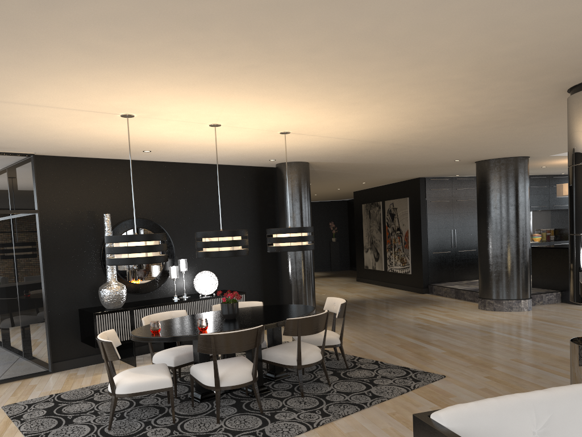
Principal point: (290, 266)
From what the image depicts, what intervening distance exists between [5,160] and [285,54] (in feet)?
14.5

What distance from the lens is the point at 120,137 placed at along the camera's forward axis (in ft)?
17.9

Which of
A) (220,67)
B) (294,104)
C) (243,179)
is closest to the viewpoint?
(220,67)

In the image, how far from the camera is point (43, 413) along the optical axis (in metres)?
4.81

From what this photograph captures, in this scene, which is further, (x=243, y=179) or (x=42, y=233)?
(x=243, y=179)

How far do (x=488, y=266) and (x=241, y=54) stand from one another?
733 cm

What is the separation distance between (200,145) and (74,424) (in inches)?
135

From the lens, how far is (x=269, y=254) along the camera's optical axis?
27.9 ft

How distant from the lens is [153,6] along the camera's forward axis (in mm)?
2391

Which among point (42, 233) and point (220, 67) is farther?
point (42, 233)

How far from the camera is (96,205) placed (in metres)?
6.67

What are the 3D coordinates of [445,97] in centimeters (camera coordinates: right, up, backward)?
(136, 148, -440)

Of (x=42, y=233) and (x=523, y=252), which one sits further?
(x=523, y=252)

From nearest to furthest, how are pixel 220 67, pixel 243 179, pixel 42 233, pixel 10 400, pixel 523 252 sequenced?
pixel 220 67, pixel 10 400, pixel 42 233, pixel 243 179, pixel 523 252

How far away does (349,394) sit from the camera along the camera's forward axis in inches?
194

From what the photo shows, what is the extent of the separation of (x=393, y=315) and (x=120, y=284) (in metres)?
4.99

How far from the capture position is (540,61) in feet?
11.5

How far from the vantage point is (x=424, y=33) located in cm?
291

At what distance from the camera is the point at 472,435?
2213 mm

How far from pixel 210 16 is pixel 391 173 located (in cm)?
837

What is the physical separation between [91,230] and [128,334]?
148 cm

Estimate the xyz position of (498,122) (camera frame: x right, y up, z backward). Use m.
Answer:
(2.32, 1.62, -5.61)

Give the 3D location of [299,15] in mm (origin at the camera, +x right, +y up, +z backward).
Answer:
(45, 1286, -2569)
